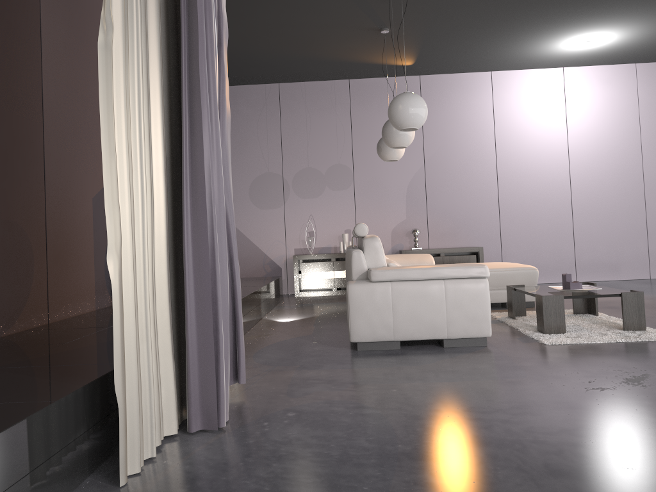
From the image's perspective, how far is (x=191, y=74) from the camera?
2.26m

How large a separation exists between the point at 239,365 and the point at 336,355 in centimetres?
101

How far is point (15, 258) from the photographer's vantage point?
323 cm

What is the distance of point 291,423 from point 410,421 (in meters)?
0.48

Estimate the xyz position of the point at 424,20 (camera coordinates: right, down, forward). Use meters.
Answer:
(1.01, -2.08, 5.96)

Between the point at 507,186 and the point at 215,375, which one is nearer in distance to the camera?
the point at 215,375

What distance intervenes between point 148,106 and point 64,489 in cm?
134

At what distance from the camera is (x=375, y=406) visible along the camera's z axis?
250 cm

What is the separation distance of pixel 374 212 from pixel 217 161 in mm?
5639

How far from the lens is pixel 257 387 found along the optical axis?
2913 mm

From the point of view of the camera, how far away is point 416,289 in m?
3.71

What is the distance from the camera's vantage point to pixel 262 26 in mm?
5935

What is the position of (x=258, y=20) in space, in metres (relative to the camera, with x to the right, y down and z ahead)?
(-0.71, -2.01, 5.76)

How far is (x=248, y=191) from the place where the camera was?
804 cm

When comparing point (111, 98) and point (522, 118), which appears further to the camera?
point (522, 118)

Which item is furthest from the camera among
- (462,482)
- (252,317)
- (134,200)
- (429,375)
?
(252,317)

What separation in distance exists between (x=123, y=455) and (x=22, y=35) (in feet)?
8.94

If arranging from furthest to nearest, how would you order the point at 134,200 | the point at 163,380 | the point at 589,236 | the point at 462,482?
1. the point at 589,236
2. the point at 163,380
3. the point at 134,200
4. the point at 462,482

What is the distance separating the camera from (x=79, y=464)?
1.81 metres

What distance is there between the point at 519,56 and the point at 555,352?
16.3ft

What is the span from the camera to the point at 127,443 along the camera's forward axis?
1.85 meters

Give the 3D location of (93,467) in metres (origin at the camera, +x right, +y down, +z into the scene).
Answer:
(-0.79, 0.83, 1.90)

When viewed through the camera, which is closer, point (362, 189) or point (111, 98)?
point (111, 98)
